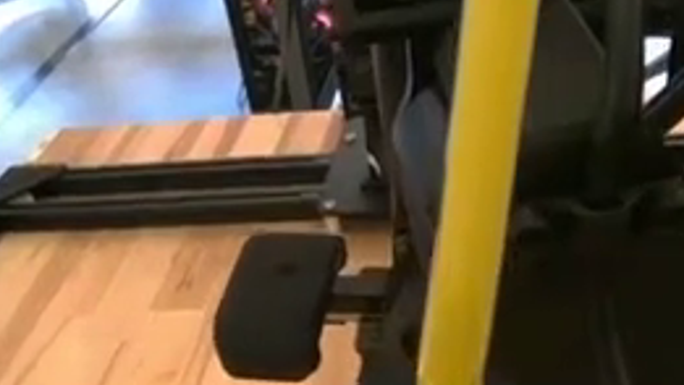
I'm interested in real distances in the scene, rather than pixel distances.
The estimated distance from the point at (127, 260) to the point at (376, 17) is 53.2 centimeters.
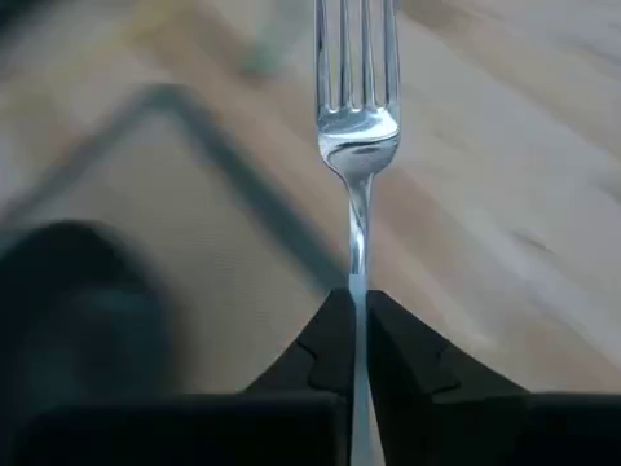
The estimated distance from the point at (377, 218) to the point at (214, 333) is 13.1 centimeters.
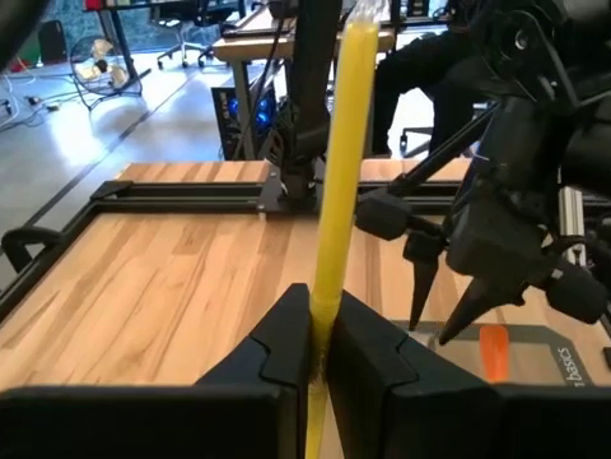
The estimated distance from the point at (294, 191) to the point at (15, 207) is 264.9 centimeters.
